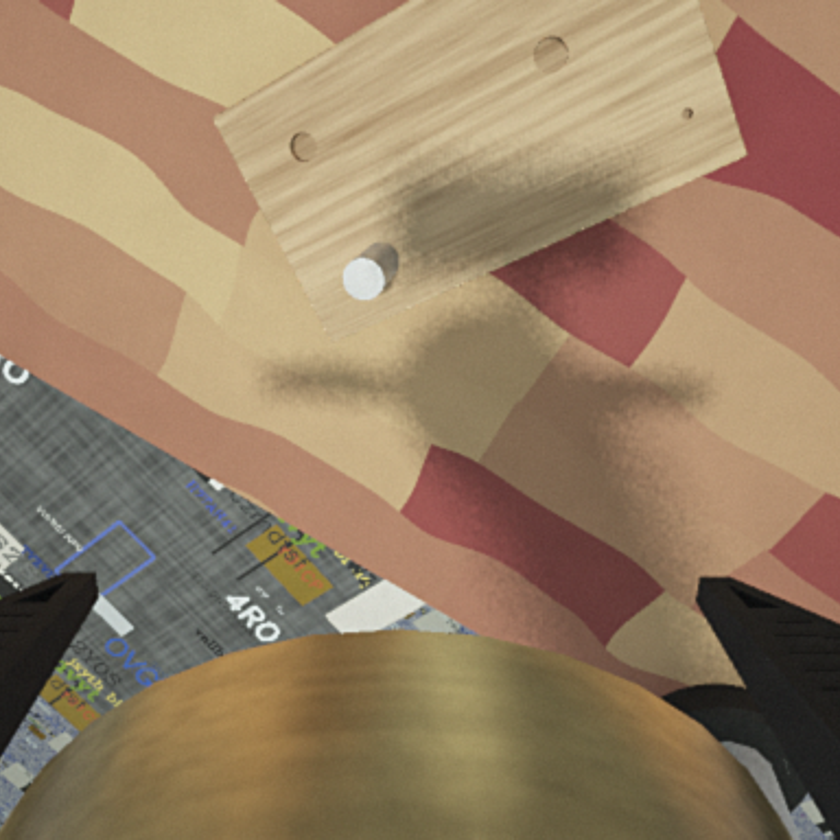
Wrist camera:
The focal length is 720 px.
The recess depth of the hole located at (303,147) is 0.5 cm.
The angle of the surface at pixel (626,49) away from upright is 90°.
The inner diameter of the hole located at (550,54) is 1.3 cm.
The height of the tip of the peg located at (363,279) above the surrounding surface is 3.9 cm.
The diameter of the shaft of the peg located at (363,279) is 1.6 cm.
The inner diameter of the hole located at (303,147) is 1.1 cm.
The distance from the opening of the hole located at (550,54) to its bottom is 0.6 cm.
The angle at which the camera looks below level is 66°.
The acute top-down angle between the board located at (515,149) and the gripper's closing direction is 27°.
